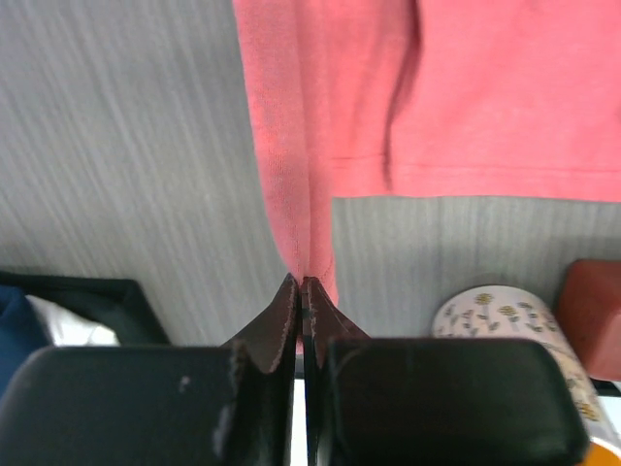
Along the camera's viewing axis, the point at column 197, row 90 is 25 centimetres out.
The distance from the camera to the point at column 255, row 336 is 9 centimetres.
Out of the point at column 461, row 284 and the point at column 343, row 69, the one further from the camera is the point at column 461, row 284.
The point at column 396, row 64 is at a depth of 22 centimetres.
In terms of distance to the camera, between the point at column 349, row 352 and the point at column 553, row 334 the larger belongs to the point at column 553, row 334.
